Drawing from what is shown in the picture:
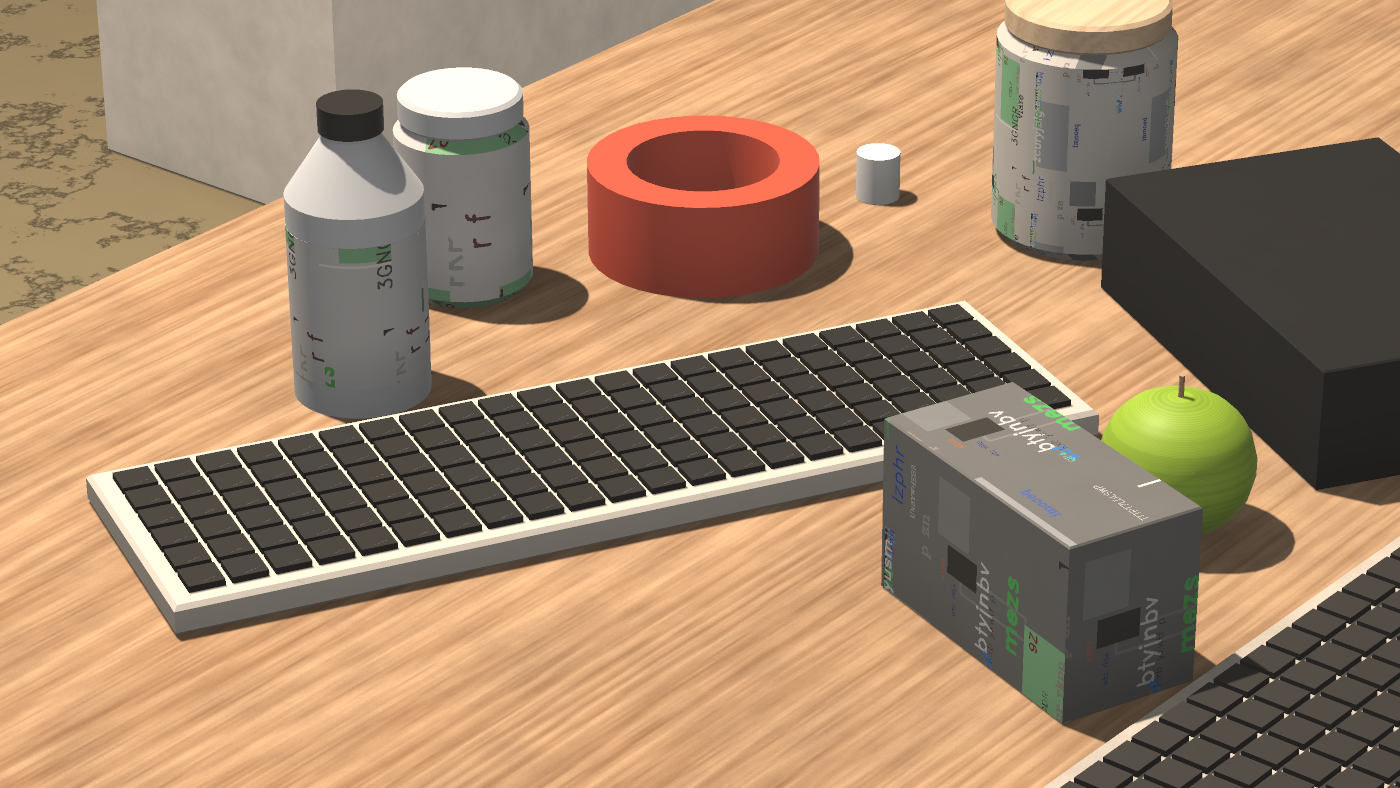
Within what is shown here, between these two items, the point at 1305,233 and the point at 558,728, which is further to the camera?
the point at 1305,233

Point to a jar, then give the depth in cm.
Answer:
(470, 182), 188.7 cm

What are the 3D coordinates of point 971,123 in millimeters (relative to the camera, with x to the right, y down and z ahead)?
(145, -145, 2125)

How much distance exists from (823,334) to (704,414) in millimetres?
97

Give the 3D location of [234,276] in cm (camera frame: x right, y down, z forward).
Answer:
(-22.9, -5.8, 195.6)

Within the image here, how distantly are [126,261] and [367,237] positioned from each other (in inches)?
98.58

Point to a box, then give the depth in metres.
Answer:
[1276,294], 1.795 metres

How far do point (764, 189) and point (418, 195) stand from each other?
208 millimetres

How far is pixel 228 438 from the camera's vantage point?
1801 mm

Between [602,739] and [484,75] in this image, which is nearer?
[602,739]

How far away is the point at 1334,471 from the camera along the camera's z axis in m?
1.750

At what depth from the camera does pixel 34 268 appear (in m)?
4.223

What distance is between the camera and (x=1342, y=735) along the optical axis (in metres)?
1.536

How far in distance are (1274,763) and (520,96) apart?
0.562 meters

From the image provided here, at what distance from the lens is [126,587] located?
1.679m

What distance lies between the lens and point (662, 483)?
1.724m

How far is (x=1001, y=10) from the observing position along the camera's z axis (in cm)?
227.3

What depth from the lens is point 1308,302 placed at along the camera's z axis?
1.787 m

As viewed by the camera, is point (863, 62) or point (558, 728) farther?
point (863, 62)
